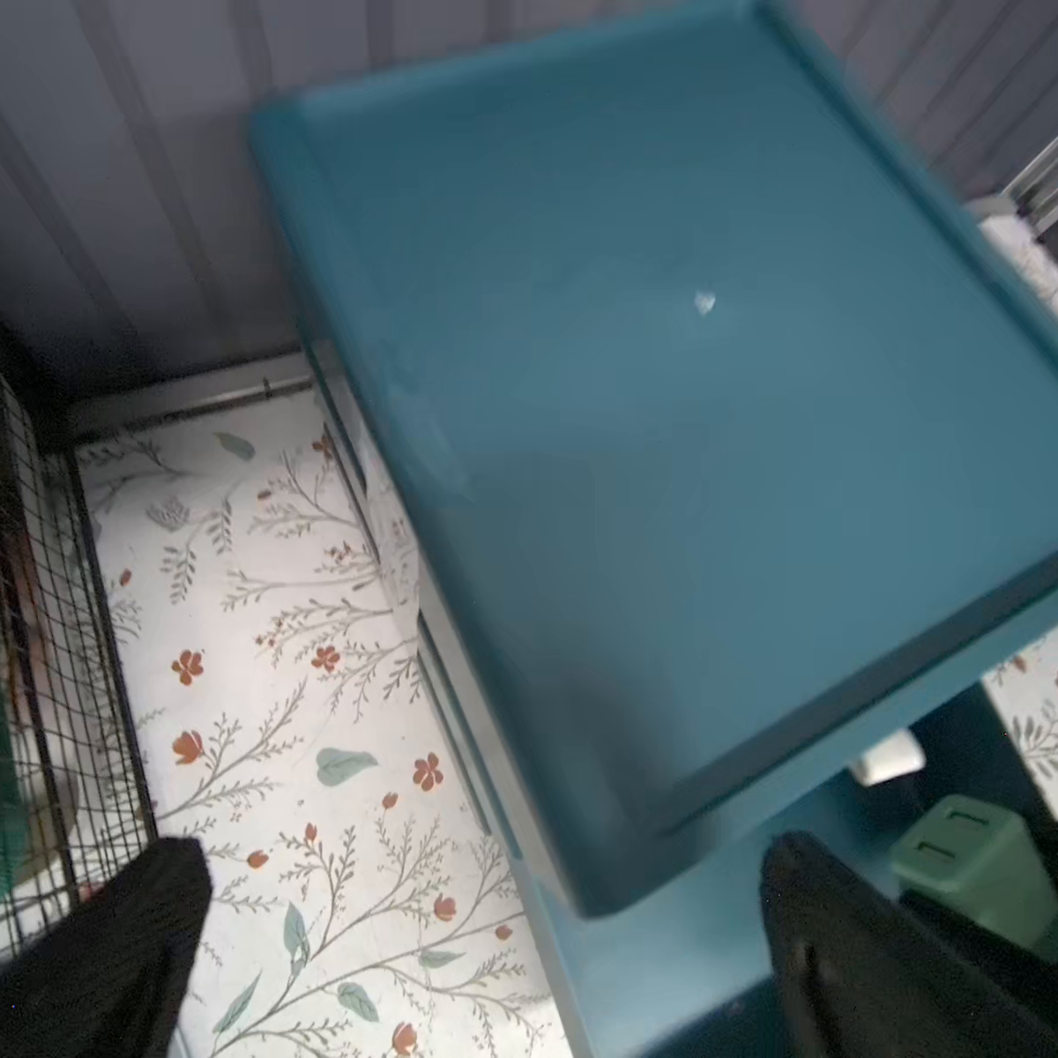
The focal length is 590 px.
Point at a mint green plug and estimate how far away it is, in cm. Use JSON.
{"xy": [975, 852], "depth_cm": 18.4}
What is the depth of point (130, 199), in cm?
29.8
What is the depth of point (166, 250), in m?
0.328
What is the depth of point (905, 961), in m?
0.067
